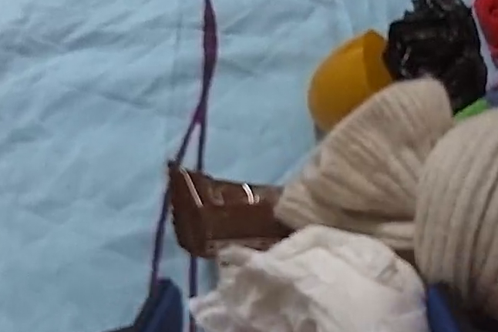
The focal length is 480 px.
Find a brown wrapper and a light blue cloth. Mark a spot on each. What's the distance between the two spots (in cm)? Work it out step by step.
Brown wrapper: at (214, 212), depth: about 12.5 cm
Light blue cloth: at (0, 209), depth: about 13.8 cm
Gap in the image plane: about 7.9 cm
Depth gap = 13.8 - 12.5 = 1.3 cm
Total distance = sqrt(gap in the image plane^2 + depth gap^2) = sqrt(7.9^2 + 1.3^2) = 8.0 cm
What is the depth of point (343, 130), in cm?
12.7
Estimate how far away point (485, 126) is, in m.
0.11
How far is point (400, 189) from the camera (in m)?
0.12
